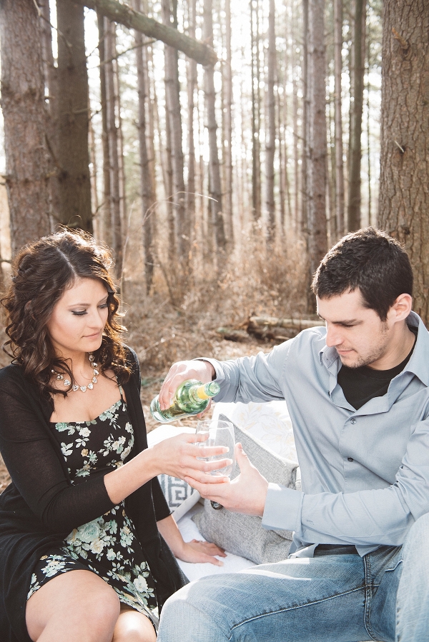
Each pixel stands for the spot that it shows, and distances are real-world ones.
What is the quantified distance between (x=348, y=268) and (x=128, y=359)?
3.70 ft

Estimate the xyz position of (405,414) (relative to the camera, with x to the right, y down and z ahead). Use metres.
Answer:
(0.72, 0.36, 2.04)

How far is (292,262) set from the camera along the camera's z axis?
8703 mm

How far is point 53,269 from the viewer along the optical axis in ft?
7.41

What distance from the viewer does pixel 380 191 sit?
12.4 ft

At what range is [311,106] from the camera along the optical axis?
8.08m

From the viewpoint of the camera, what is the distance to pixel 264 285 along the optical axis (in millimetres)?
8500

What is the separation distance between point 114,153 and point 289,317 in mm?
5794

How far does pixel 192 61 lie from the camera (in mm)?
14016

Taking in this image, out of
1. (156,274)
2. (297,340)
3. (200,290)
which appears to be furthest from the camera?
(156,274)

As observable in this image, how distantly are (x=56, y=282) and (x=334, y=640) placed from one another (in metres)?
1.75

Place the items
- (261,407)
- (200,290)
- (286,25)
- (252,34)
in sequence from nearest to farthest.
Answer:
(261,407) → (200,290) → (252,34) → (286,25)

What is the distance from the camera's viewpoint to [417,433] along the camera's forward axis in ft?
6.29

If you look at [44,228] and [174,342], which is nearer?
[44,228]

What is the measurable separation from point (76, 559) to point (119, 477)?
0.39 metres

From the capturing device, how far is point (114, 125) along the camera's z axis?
34.9ft

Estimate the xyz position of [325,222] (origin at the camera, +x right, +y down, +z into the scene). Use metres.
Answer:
(1.68, -1.49, 8.10)

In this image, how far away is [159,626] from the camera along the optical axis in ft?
5.68

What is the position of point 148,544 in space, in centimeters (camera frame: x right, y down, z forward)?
(-30, 101, 242)

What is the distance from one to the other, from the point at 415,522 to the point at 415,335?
83 centimetres

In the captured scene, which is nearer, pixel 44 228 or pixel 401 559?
pixel 401 559

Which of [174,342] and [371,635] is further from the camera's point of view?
[174,342]

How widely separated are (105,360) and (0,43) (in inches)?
109
